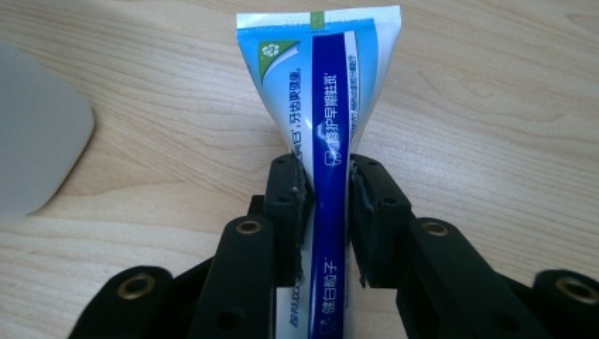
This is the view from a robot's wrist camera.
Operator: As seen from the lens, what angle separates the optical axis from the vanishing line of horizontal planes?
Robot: Around 78 deg
